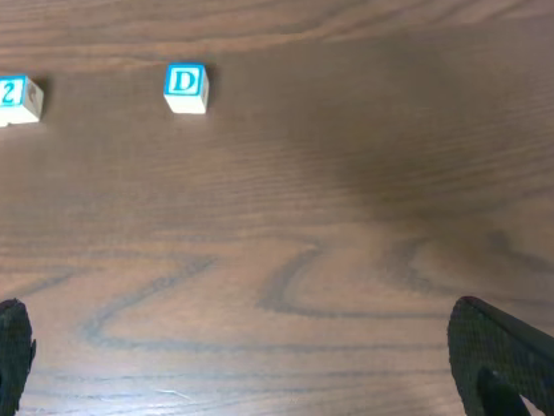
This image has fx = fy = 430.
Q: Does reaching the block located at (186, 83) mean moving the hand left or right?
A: Left
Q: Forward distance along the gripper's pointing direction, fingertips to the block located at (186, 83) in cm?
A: 27.6 centimetres
